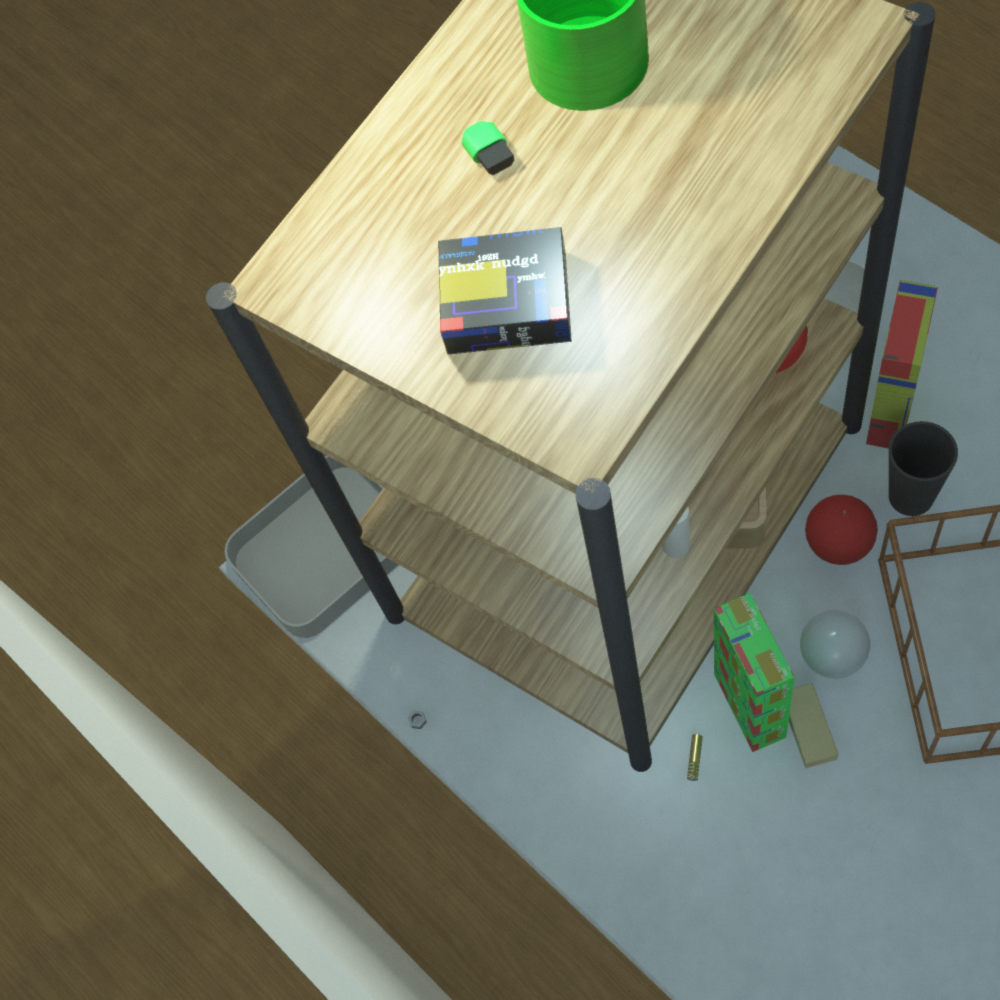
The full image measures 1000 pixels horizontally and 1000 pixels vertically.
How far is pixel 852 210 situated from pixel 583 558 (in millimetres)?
371

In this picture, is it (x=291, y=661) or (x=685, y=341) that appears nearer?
(x=685, y=341)

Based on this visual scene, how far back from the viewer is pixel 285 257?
3.301 ft

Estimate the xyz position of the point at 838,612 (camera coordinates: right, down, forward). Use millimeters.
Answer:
(326, 108, 1416)

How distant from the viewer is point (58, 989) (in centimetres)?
213.8

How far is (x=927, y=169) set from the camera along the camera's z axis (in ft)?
8.35

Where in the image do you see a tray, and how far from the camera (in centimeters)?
[303,554], 158.0 centimeters

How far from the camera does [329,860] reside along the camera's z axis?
2.17m

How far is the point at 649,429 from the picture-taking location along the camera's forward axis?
44.60 inches

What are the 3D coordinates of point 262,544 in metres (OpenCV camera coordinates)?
(-0.257, 0.048, 1.592)

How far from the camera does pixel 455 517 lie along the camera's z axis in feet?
3.68

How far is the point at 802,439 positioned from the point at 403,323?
69.2cm

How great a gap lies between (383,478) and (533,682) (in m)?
0.40

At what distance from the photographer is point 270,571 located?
5.173 ft

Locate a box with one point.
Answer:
(752, 672)

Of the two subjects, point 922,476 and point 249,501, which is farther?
point 249,501

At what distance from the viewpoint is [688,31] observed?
1.04m

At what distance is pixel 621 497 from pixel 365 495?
544 millimetres

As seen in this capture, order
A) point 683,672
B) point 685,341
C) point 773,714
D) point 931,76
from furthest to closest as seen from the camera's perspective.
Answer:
1. point 931,76
2. point 683,672
3. point 773,714
4. point 685,341
